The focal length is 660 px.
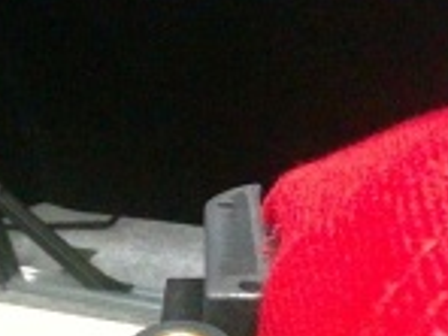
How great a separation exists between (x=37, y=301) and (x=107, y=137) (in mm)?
452

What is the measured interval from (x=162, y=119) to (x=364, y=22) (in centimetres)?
46.3

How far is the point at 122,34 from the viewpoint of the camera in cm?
131.2

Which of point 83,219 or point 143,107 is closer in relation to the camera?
point 143,107

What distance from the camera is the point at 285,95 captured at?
49.10 inches

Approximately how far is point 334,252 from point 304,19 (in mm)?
1130

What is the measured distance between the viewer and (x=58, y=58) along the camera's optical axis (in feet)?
4.587

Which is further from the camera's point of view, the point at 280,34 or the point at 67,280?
the point at 67,280

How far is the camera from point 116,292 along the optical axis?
5.173 feet

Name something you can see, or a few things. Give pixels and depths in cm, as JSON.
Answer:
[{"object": "red fabric", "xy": [413, 298], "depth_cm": 6.3}]

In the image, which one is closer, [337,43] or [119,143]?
[337,43]

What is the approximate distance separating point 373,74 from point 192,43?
1.128 feet

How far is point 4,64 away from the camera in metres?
1.452

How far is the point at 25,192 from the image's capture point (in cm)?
163.5

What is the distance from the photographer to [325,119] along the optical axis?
1.239 meters

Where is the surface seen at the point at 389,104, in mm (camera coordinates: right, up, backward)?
(290, 110, -1180)

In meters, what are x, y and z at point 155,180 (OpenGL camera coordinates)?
(-0.152, -0.029, -1.462)

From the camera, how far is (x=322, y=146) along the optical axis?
1268mm
